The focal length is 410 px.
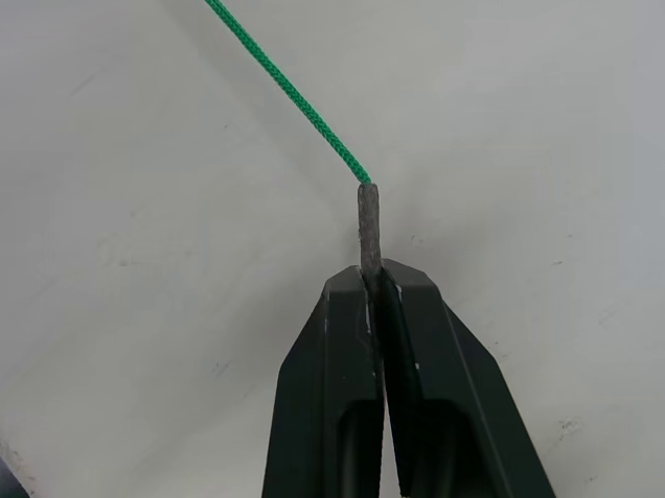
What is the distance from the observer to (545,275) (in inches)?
4.47

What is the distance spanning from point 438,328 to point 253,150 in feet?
0.235

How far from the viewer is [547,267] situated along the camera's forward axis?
4.49 inches

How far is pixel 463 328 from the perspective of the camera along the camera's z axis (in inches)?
2.81

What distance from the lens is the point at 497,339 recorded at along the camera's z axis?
109mm

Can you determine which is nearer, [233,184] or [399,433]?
[399,433]

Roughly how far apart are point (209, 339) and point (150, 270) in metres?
0.024

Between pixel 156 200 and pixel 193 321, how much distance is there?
0.034 m

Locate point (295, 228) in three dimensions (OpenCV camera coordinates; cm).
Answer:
(-1.0, -0.6, 11.2)

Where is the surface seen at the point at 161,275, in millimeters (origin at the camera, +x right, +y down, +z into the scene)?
(-45, 7, 109)

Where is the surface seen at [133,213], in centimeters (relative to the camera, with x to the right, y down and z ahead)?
(-5.4, -1.0, 11.0)

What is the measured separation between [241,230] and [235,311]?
0.022m

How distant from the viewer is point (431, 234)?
0.364 ft

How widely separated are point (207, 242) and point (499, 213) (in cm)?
8.1

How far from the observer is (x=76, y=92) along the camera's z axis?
113 millimetres

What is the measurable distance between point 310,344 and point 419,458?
2.6 centimetres

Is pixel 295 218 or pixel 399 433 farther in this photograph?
pixel 295 218

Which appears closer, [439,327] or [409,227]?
[439,327]

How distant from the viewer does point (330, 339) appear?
0.066 metres

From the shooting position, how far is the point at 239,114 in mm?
112

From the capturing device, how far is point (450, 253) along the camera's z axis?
0.111 meters
